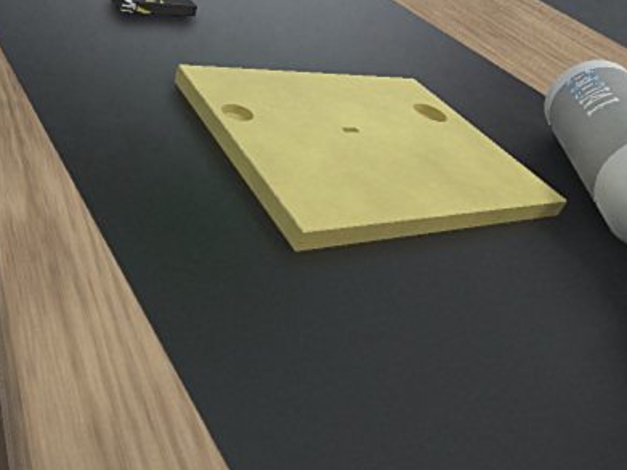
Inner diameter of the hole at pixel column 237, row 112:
18 millimetres
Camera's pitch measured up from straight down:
55 degrees
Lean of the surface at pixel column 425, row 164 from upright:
90 degrees
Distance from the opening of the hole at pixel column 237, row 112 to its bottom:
5 millimetres
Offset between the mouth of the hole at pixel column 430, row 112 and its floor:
7 millimetres
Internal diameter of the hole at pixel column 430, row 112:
25 millimetres
